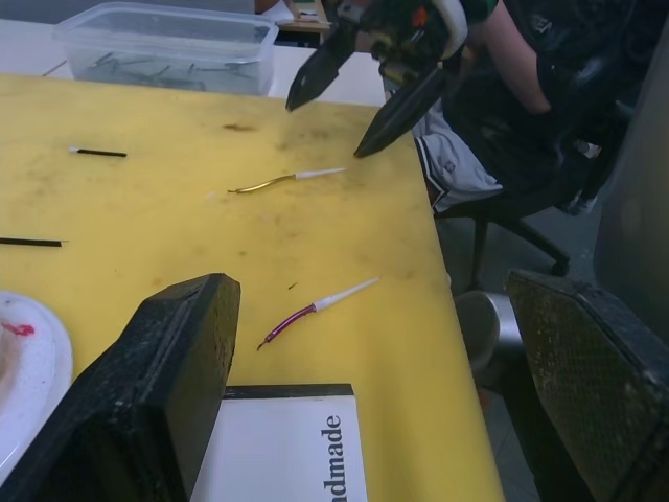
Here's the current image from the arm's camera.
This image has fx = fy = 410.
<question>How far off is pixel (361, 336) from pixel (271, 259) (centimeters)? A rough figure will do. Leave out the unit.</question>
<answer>7</answer>
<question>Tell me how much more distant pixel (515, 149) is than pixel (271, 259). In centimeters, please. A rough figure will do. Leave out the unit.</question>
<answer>72</answer>
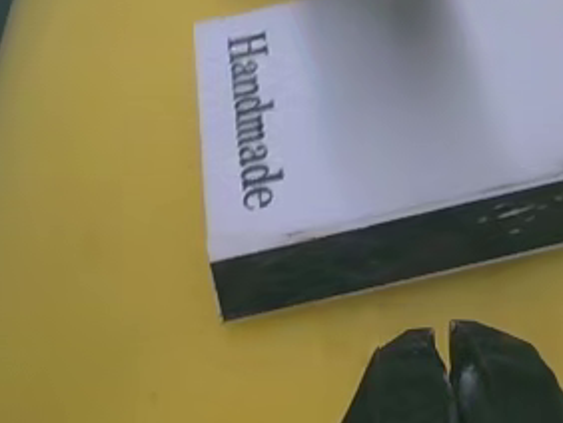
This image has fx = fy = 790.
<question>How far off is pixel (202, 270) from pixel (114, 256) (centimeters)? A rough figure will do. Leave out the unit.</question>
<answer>2</answer>
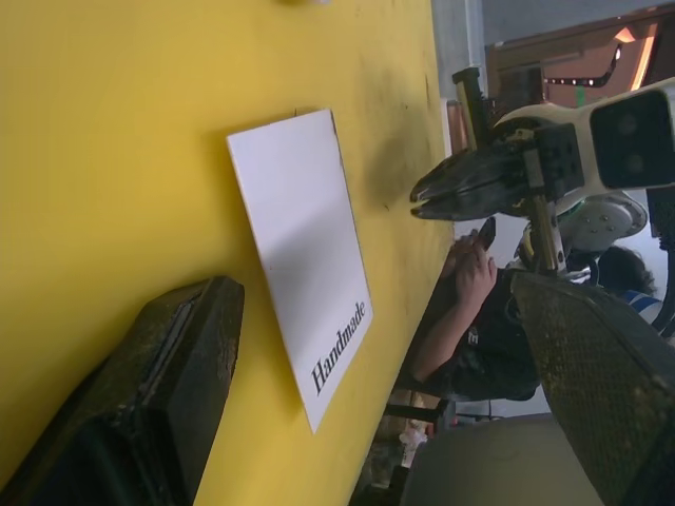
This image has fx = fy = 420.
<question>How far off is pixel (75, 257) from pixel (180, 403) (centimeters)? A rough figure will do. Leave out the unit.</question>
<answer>3</answer>
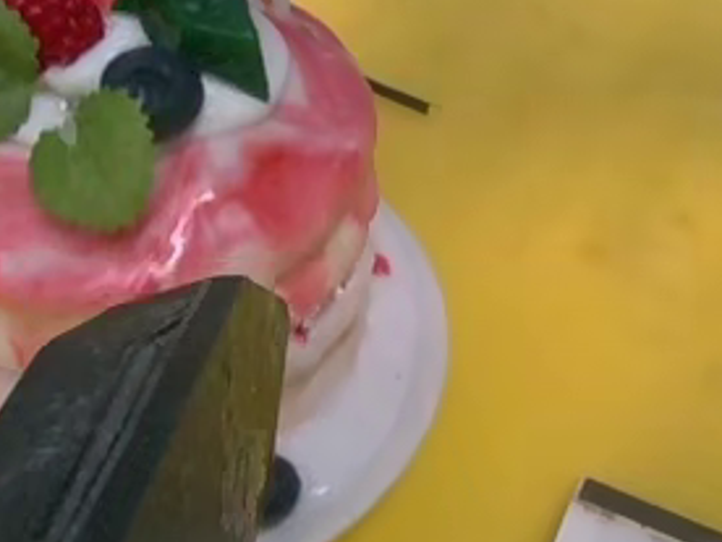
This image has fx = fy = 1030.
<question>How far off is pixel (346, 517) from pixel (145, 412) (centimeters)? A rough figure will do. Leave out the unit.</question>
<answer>12</answer>
